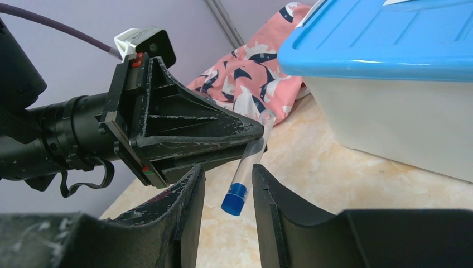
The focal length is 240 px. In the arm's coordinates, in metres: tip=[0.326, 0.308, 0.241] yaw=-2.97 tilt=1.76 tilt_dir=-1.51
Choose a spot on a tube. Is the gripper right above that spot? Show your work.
Tube: pixel (240, 186)
Going straight down, the gripper lands at: (239, 180)
Gap right in the picture ≈ -0.001 m
Gap up in the picture ≈ -0.005 m
Picture right, in the arm's axes = (cos(yaw), sin(yaw)) = (cos(-2.97), sin(-2.97)) = (-0.985, -0.171)
Picture up, in the arm's axes = (-sin(yaw), cos(yaw)) = (0.171, -0.985)
Move = gap right × picture right + gap up × picture up = -0.001 × (-0.985, -0.171) + (-0.005) × (0.171, -0.985) = (0.000, 0.005) m
Goal = tip + move = (0.326, 0.308) + (0.000, 0.005) = (0.326, 0.313) m
Length of the move = √(0.000² + 0.005²) = 0.005 m
Lined up (within 0.02 m)? 0.005 < 0.02, so yes
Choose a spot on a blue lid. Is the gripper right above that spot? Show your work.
Blue lid: pixel (404, 41)
Going straight down, the gripper lands at: (239, 180)
Gap right in the picture ≈ 0.152 m
Gap up in the picture ≈ 0.104 m
Picture right, in the arm's axes = (cos(yaw), sin(yaw)) = (cos(-2.97), sin(-2.97)) = (-0.985, -0.171)
Picture up, in the arm's axes = (-sin(yaw), cos(yaw)) = (0.171, -0.985)
Move = gap right × picture right + gap up × picture up = 0.152 × (-0.985, -0.171) + 0.104 × (0.171, -0.985) = (-0.132, -0.128) m
Goal = tip + move = (0.326, 0.308) + (-0.132, -0.128) = (0.194, 0.180) m
Length of the move = √((-0.132)² + (-0.128)²) = 0.184 m
Lined up (within 0.02 m)? 0.184 ≥ 0.02, so no
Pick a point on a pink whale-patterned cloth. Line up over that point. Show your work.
Pink whale-patterned cloth: pixel (245, 83)
Going straight down, the gripper lands at: (239, 180)
Gap right in the picture ≈ -0.040 m, ignoring height (the point only appears right of the landing spot because of the viewpoint)
Gap up in the picture ≈ 0.385 m
Picture right, in the arm's axes = (cos(yaw), sin(yaw)) = (cos(-2.97), sin(-2.97)) = (-0.985, -0.171)
Picture up, in the arm's axes = (-sin(yaw), cos(yaw)) = (0.171, -0.985)
Move = gap right × picture right + gap up × picture up = -0.040 × (-0.985, -0.171) + 0.385 × (0.171, -0.985) = (0.105, -0.372) m
Goal = tip + move = (0.326, 0.308) + (0.105, -0.372) = (0.431, -0.064) m
Length of the move = √(0.105² + (-0.372)²) = 0.387 m
Lined up before moving (within 0.02 m)? 0.387 ≥ 0.02, so no
